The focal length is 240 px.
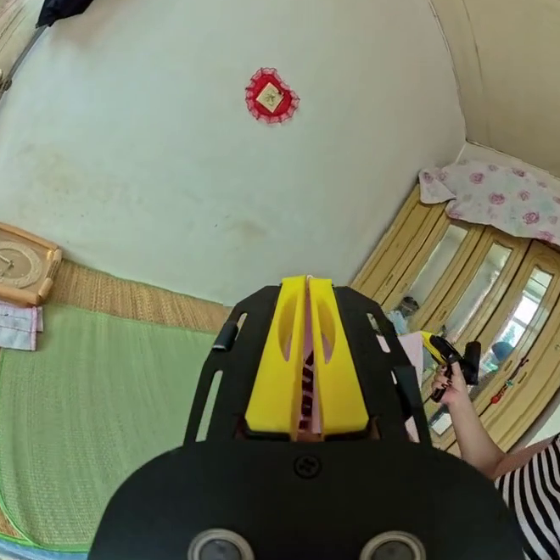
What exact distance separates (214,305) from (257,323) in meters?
1.198

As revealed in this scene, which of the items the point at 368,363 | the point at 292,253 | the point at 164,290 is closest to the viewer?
the point at 368,363

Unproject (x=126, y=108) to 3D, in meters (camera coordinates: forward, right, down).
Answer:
(0.629, -0.563, -0.604)

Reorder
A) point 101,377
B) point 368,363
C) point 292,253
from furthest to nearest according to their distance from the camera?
point 292,253 > point 101,377 > point 368,363

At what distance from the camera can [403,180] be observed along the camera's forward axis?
1.639 m

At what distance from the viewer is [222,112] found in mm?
825

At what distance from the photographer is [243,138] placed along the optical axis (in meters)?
0.935

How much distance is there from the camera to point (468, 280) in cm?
131.3

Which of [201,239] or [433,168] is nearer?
[201,239]

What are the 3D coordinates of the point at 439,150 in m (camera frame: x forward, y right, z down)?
(1.694, 1.428, -1.212)

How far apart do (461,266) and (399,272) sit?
46.5 centimetres

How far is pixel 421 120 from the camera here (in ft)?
4.537

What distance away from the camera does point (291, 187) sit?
1.191m

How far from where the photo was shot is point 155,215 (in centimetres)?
90.2

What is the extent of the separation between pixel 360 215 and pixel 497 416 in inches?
65.21

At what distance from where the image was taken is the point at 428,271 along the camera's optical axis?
4.999ft

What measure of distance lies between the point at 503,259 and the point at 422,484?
1.892 metres

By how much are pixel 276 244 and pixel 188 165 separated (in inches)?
24.69

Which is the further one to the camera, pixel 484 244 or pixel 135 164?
pixel 484 244

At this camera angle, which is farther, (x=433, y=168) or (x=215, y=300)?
(x=433, y=168)

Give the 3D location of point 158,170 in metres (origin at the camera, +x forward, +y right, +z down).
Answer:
(0.821, -0.482, -0.423)

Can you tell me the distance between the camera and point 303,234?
4.568 feet

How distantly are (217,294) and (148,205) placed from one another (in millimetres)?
576
